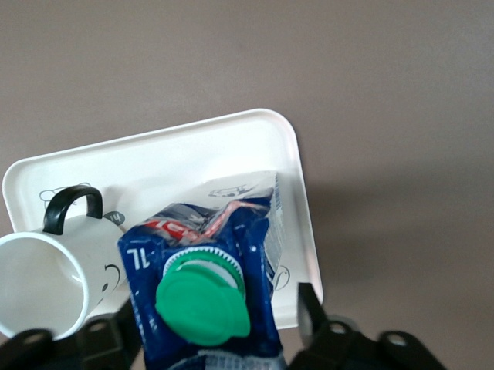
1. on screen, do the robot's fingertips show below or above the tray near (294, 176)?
Below.
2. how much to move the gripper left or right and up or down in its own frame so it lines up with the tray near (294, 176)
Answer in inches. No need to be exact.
Right: 2 inches; up: 2 inches.
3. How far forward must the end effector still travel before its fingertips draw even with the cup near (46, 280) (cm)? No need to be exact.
12 centimeters.
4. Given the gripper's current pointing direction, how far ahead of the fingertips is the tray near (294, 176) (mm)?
127 millimeters.
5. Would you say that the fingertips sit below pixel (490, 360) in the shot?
No.
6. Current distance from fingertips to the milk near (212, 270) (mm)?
75 millimeters.
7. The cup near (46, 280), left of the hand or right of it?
Left.
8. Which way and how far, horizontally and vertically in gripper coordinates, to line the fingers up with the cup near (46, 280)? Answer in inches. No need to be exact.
Left: 7 inches; down: 2 inches.
